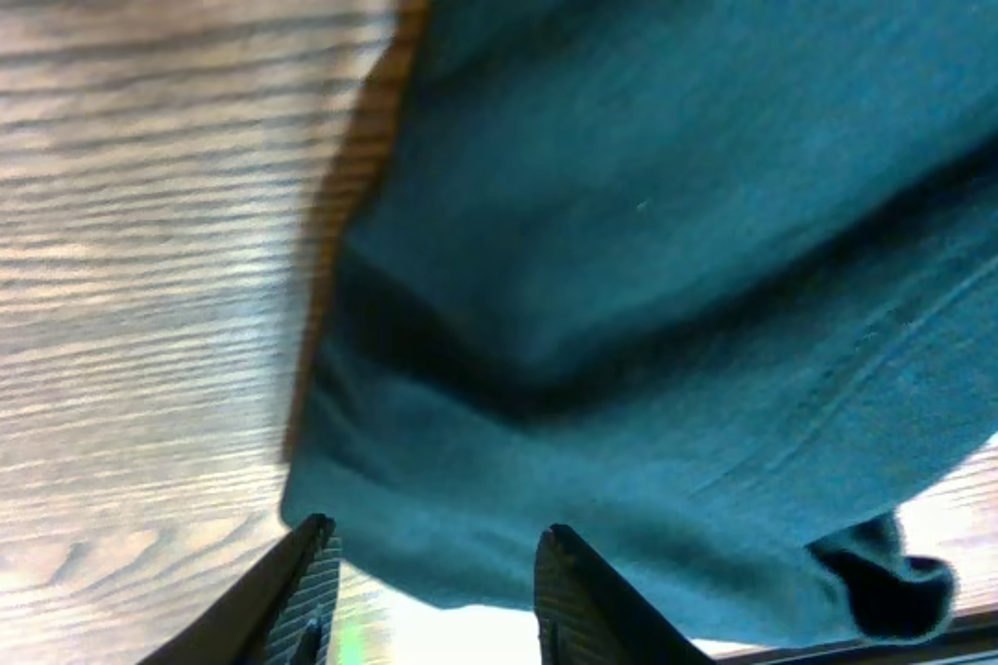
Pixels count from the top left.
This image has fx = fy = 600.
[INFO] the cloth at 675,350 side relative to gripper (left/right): right
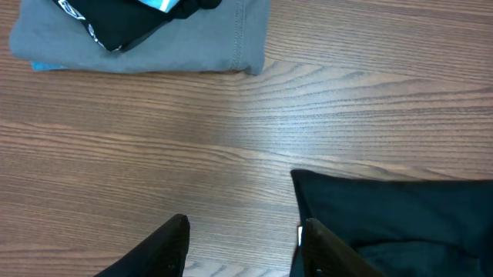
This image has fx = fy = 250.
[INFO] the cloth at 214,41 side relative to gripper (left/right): left
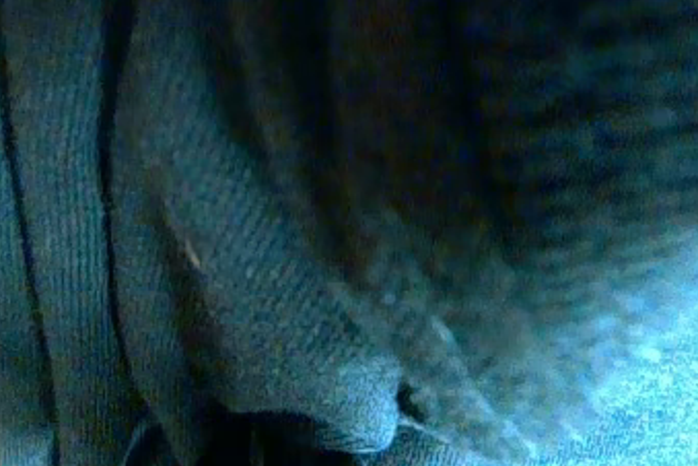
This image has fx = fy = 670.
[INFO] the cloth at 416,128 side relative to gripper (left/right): right
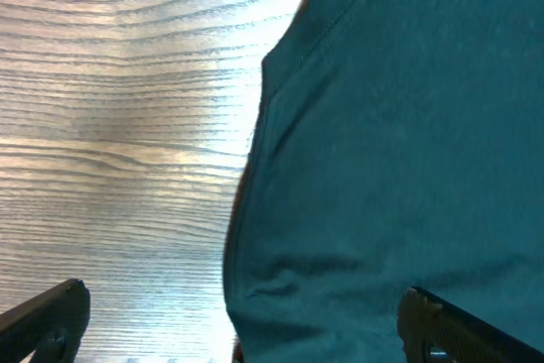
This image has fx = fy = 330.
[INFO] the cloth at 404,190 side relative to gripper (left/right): right
